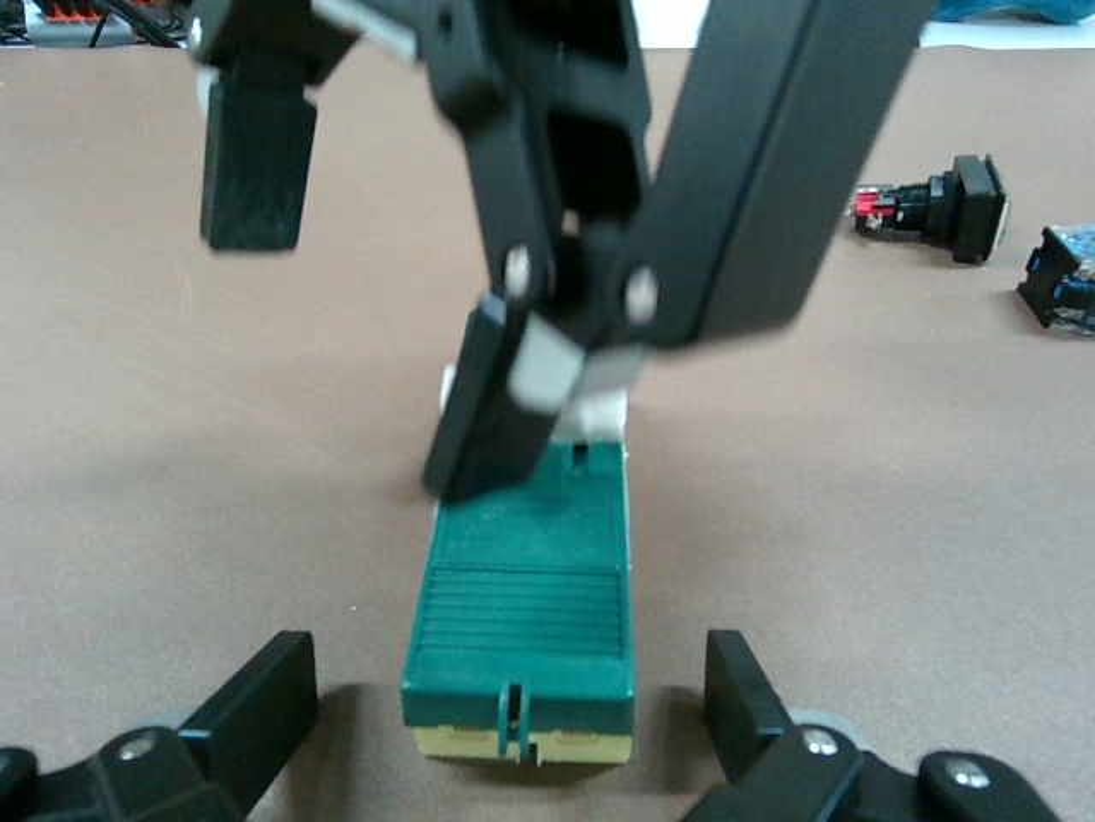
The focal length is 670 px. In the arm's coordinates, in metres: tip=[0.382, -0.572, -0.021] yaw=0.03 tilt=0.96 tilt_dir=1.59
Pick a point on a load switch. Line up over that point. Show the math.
Load switch: at (522, 610)
Going straight down, the gripper lands at: (511, 669)
Gap right in the picture ≈ 0.005 m
Gap up in the picture ≈ -0.011 m, ignoring height (the point only appears above the landing spot because of the viewpoint)
Picture right, in the arm's axes = (cos(yaw), sin(yaw)) = (cos(0.03), sin(0.03)) = (1.000, 0.030)
Picture up, in the arm's axes = (-sin(yaw), cos(yaw)) = (-0.030, 1.000)
Move = gap right × picture right + gap up × picture up = 0.005 × (1.000, 0.030) + (-0.011) × (-0.030, 1.000) = (0.005, -0.011) m
New position = tip + move = (0.382, -0.572) + (0.005, -0.011) = (0.387, -0.583) m
Length of the move = √(0.005² + (-0.011)²) = 0.012 m
Lined up already (within 0.02 m)? 0.012 < 0.02, so yes
